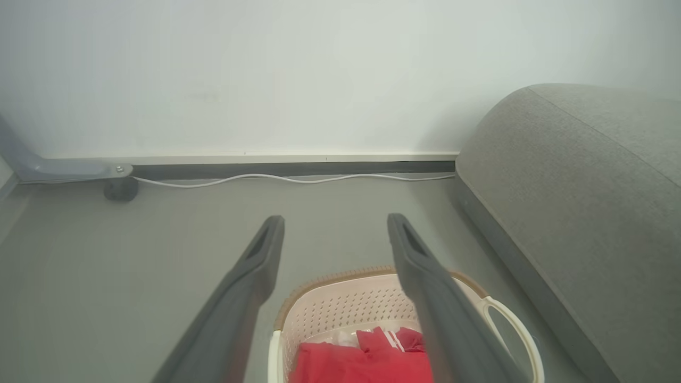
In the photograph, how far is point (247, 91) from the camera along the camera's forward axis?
0.52 metres

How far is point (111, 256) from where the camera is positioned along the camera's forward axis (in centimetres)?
46.0

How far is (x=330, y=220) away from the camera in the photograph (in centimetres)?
60.6

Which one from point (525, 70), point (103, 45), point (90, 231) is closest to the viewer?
point (103, 45)

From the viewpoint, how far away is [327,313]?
37.7 centimetres

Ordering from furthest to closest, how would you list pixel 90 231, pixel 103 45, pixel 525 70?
1. pixel 525 70
2. pixel 90 231
3. pixel 103 45

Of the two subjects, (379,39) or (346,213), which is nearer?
(379,39)

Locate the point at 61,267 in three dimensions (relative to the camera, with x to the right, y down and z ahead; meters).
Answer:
(-0.510, 0.115, 0.429)

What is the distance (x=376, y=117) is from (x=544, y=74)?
1.490 feet

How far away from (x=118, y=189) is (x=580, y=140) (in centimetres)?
85.7

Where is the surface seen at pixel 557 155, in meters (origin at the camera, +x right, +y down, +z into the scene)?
(0.347, -0.078, 0.408)

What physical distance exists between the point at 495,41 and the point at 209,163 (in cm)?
70.6

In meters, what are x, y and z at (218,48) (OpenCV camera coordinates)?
(-0.224, -0.279, 0.448)

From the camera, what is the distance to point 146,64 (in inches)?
17.19

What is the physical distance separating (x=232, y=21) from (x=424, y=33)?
14.33 inches

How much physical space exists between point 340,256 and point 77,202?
23.07 inches

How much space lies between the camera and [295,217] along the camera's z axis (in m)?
0.60

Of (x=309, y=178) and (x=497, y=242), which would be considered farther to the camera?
(x=309, y=178)

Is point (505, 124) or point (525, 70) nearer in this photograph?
point (505, 124)

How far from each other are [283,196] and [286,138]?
14.2 cm

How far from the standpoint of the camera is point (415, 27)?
0.50 metres

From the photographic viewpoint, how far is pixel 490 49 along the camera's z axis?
1.847 ft

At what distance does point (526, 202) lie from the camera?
457 mm
